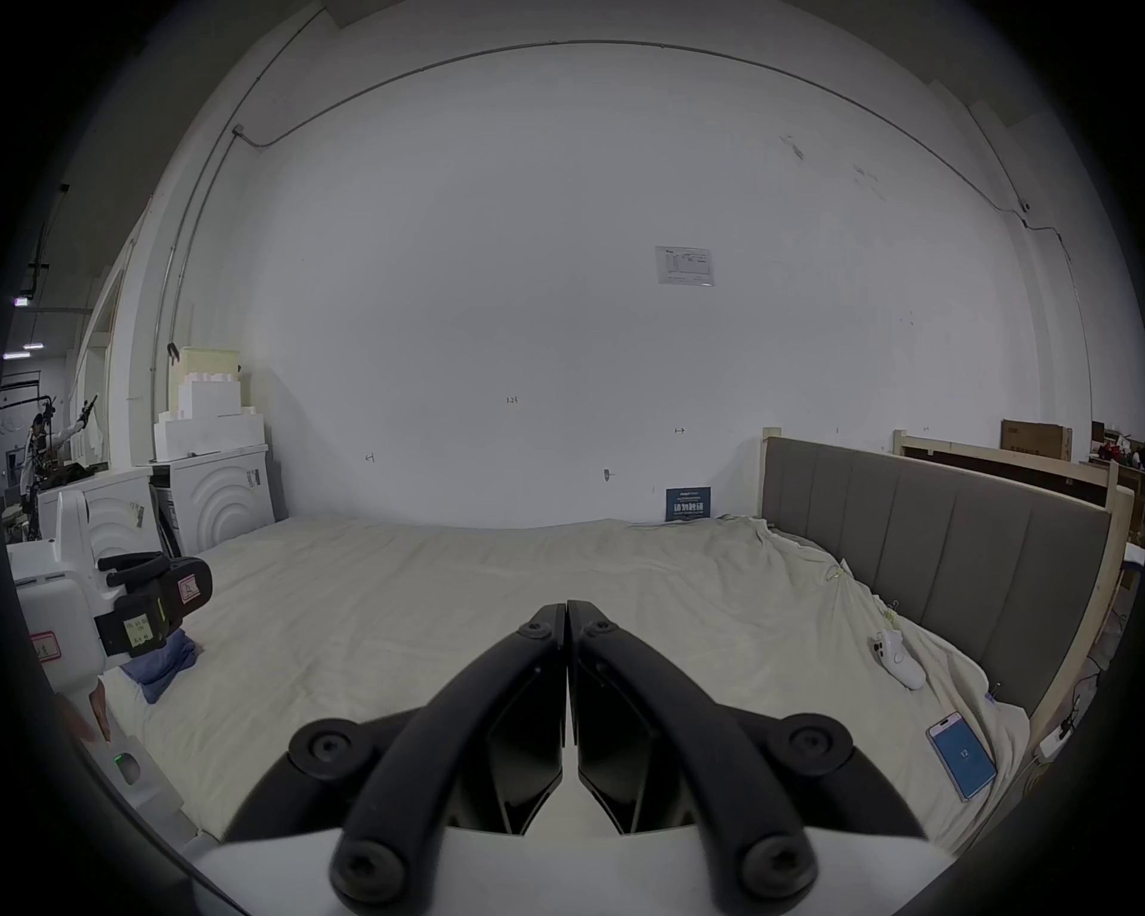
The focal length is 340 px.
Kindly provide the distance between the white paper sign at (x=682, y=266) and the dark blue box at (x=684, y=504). 35.3 inches
